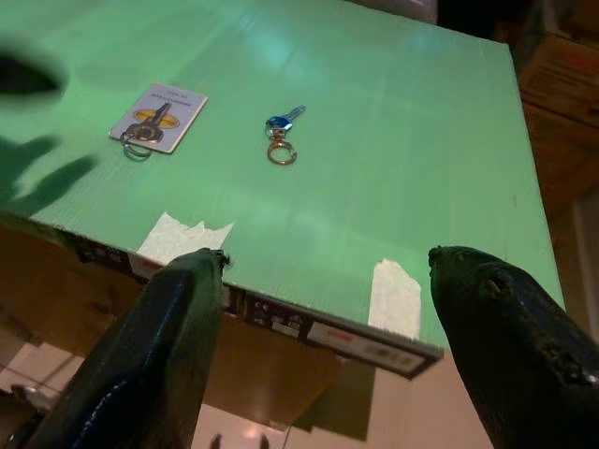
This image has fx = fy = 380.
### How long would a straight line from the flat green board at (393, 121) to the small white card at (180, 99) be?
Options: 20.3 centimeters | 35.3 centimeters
20.3 centimeters

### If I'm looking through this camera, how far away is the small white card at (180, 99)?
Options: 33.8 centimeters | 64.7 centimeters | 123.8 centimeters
33.8 centimeters

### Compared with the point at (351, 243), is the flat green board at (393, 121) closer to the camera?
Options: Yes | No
No

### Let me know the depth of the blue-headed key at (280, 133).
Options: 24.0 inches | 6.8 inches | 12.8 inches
12.8 inches

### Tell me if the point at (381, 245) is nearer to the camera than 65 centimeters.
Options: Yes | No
Yes

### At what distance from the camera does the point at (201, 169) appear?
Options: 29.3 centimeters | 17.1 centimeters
29.3 centimeters

